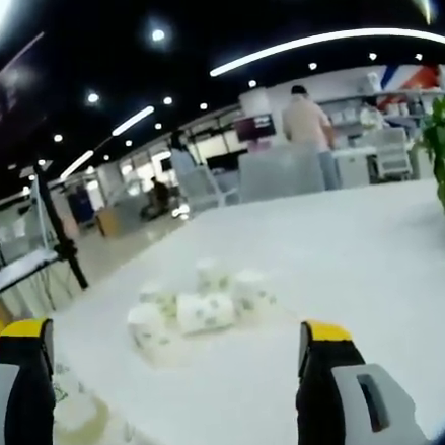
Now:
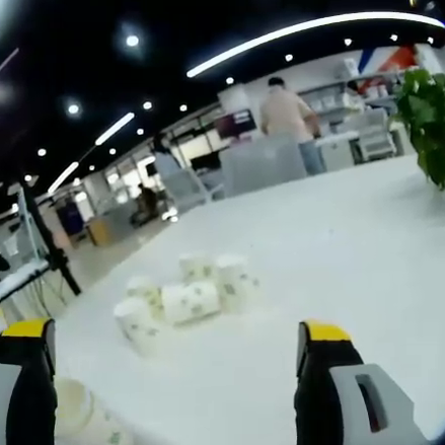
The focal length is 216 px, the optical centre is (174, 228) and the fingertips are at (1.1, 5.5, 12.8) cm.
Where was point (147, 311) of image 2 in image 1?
[160, 320]
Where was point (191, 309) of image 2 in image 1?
[204, 321]
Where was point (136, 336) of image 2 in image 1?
[148, 344]
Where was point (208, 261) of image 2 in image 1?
[224, 272]
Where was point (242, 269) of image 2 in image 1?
[261, 285]
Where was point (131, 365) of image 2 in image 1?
[140, 373]
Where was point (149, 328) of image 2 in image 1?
[161, 338]
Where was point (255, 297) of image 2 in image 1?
[272, 314]
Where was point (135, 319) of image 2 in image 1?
[149, 328]
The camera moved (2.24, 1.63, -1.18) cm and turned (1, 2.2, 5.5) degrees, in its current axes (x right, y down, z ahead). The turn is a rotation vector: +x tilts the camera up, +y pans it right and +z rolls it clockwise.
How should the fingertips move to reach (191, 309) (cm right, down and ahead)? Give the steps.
Match in image 1: (204, 321)
Lens distortion: too large to triangulate
Estimated depth ≈ 30.6 cm
Right of the camera ≈ 2.5 cm
Down from the camera ≈ 12.1 cm
From the fingertips = (right, down, depth) - fingertips = (2.5, 12.1, 30.6) - (1.1, 5.5, 12.8) = (1.4, 6.6, 17.8) cm
Between the fingers? no
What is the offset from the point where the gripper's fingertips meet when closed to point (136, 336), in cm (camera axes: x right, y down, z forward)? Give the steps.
Match in image 1: (148, 344)
Lens distortion: too large to triangulate
Estimated depth ≈ 27.3 cm
Right of the camera ≈ -5.4 cm
Down from the camera ≈ 15.0 cm
From the fingertips = (right, down, depth) - fingertips = (-5.4, 15.0, 27.3) - (1.1, 5.5, 12.8) = (-6.5, 9.5, 14.5) cm
Between the fingers? no
